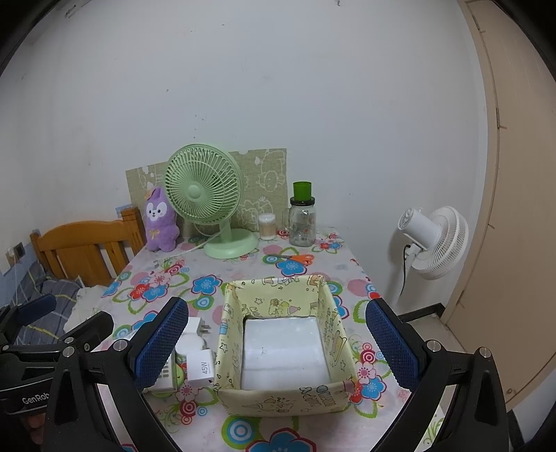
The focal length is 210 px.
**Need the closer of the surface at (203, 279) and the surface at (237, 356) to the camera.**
The surface at (237, 356).

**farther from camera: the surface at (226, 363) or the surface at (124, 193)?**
The surface at (124, 193).

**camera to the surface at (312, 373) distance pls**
268mm.

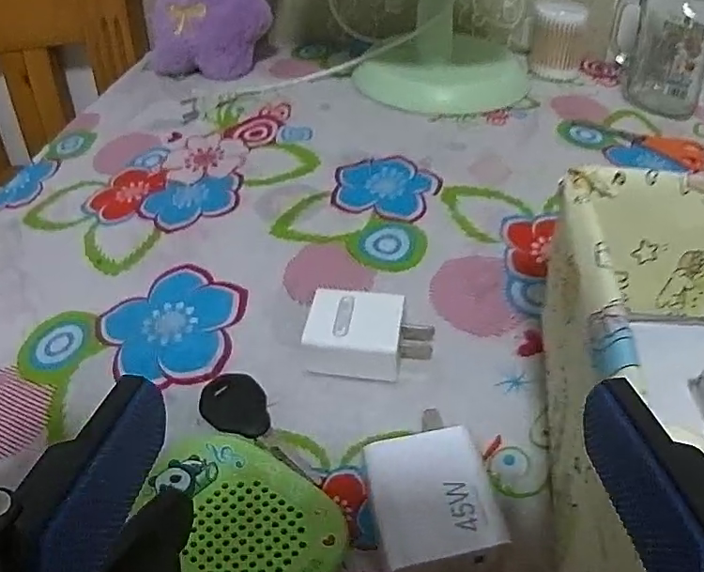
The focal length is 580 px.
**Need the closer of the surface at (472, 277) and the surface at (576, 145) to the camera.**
The surface at (472, 277).

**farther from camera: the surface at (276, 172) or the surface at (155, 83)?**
The surface at (155, 83).

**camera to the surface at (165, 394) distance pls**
273mm.

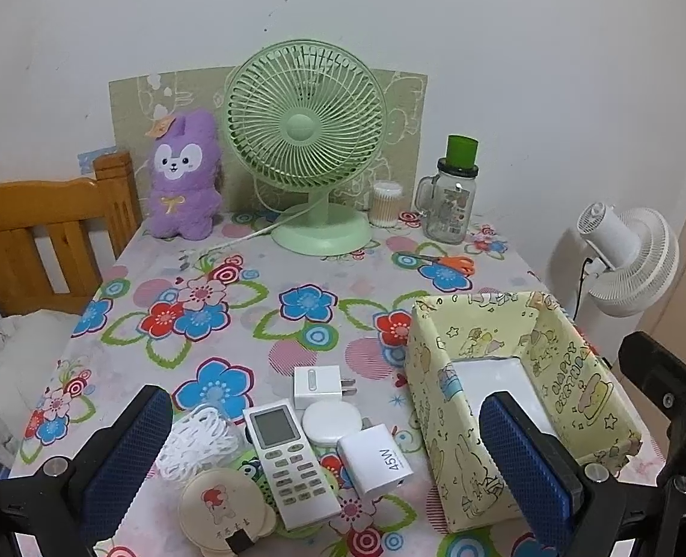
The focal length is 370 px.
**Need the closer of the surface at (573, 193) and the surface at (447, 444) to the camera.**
The surface at (447, 444).

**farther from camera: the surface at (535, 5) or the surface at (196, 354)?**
The surface at (535, 5).

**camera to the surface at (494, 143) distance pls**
695mm.

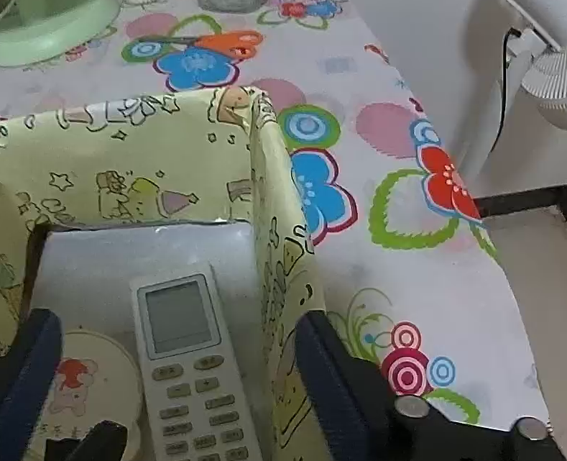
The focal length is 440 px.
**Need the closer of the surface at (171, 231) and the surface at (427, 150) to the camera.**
The surface at (171, 231).

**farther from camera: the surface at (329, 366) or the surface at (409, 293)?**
The surface at (409, 293).

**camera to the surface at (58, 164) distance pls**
200mm.

